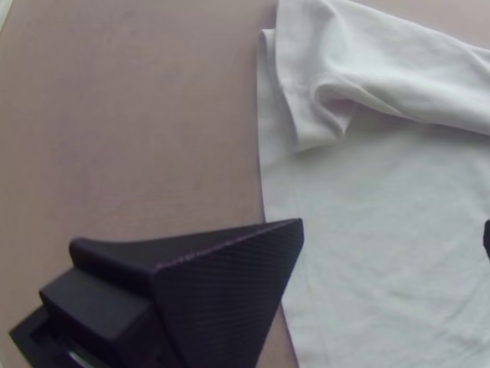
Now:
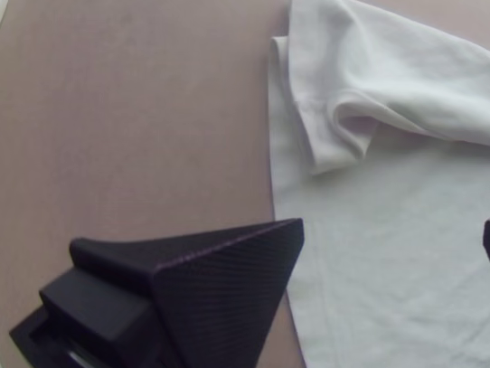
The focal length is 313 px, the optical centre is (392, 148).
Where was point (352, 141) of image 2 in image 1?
[332, 121]
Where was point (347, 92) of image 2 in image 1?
[327, 75]
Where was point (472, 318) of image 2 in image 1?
[453, 296]
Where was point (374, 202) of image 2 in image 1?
[354, 180]
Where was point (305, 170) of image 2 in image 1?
[289, 147]
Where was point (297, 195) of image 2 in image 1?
[282, 172]
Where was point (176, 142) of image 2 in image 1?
[173, 123]
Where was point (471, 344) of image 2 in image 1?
[453, 322]
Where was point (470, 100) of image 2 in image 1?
[444, 87]
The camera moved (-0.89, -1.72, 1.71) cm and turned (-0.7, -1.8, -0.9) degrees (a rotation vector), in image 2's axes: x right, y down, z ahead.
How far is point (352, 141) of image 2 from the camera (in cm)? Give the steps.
In image 1: (332, 121)
Lens distortion: small
Without the rotation = (332, 121) rotated by (0.7, 1.8, 0.9) degrees = (343, 116)
Disparity in y = 116 − 141 = -25 px
Pixels from centre = 116 − 148 = -32 px
Depth = (focal length × move down − pixels from centre × move ahead) / disparity = (313 × (-1.72) − (-32) × 1.71) / (-25) = (-538.36 − (-54.72)) / (-25) = -483.64 / (-25) = 19.3 cm
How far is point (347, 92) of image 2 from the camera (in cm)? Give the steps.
In image 1: (327, 75)
Lens distortion: small
Without the rotation = (327, 75) rotated by (0.7, 1.8, 0.9) degrees = (338, 70)
Disparity in y = 70 − 92 = -22 px
Pixels from centre = 70 − 148 = -78 px
Depth = (focal length × move down − pixels from centre × move ahead) / disparity = (313 × (-1.72) − (-78) × 1.71) / (-22) = (-538.36 − (-133.38)) / (-22) = -404.98 / (-22) = 18.4 cm
